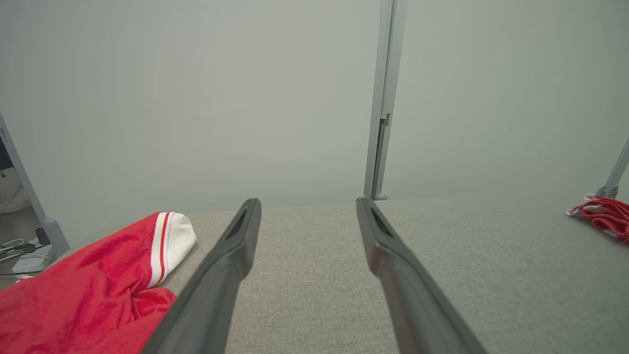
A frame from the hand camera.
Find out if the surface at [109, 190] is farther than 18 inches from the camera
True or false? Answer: True
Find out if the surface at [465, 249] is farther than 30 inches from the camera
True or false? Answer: False
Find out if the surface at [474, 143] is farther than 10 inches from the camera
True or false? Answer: True
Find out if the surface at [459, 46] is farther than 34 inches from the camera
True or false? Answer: False
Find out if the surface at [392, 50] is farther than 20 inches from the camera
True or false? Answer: True
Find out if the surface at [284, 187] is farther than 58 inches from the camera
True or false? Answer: False
